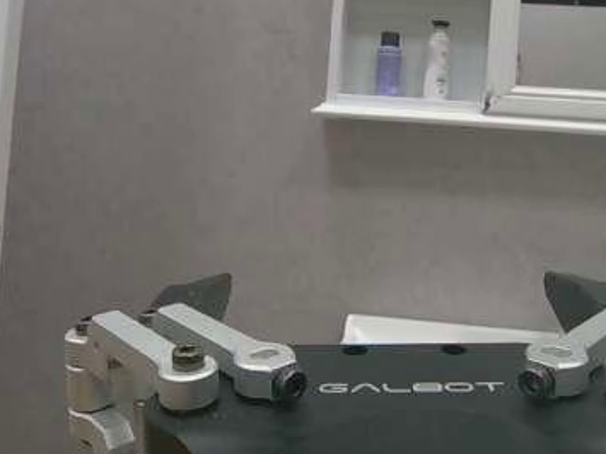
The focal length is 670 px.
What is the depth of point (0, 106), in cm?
79.5
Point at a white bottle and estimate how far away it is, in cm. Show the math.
Pixel: (437, 75)
Edges: (435, 97), (439, 19)
Size in pixels = sqrt((439 - 435)**2 + (97 - 19)**2) = 78 px
Physical size ~ 14.1 cm
Depth = focal length * physical size / size in pixels = 670 * 14.1 / 78 = 121.1 cm
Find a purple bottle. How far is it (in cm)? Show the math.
Pixel: (388, 70)
Edges: (389, 31), (389, 94)
Size in pixels = 94 - 31 = 63 px
Physical size ~ 11.4 cm
Depth = focal length * physical size / size in pixels = 670 * 11.4 / 63 = 121.2 cm
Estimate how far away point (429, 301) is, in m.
1.24
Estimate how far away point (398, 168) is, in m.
1.25
